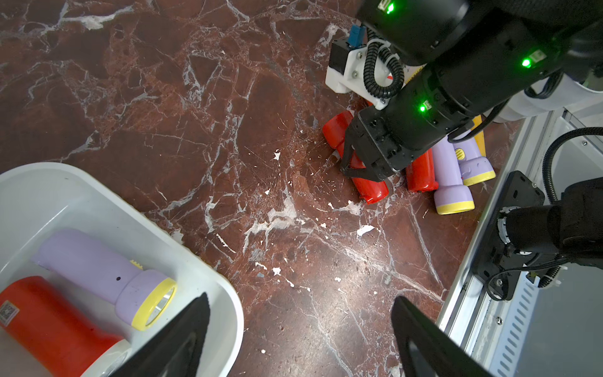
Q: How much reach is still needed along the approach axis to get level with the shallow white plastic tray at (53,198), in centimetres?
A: It's 12.4 cm.
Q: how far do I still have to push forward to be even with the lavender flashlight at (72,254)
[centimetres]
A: About 8.8 cm, forward only.
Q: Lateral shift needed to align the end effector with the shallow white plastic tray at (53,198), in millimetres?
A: 250 mm left, more or less.
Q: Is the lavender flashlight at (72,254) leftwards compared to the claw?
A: Yes
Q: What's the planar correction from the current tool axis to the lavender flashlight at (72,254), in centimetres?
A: You'd move 21.4 cm left and 5.5 cm down.
